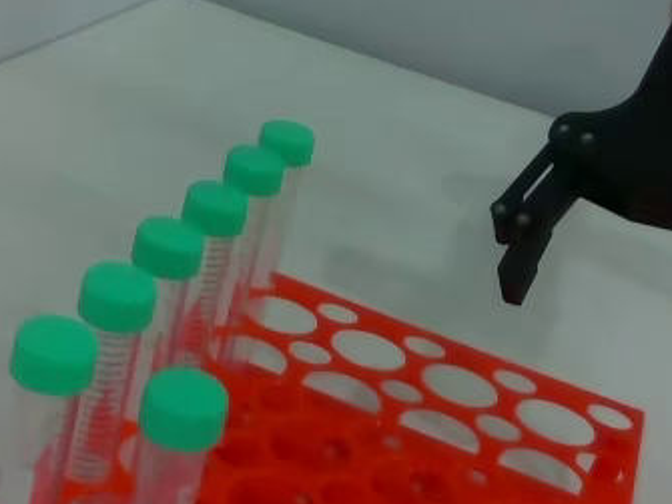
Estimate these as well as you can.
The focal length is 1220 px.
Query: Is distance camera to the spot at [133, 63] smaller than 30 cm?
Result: no
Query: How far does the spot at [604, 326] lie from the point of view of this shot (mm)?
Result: 646 mm
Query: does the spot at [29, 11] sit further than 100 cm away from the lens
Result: no
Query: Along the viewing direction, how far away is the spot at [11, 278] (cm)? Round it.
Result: 53 cm
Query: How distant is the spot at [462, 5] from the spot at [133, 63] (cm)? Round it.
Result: 26 cm
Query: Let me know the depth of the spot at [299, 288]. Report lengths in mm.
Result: 485 mm
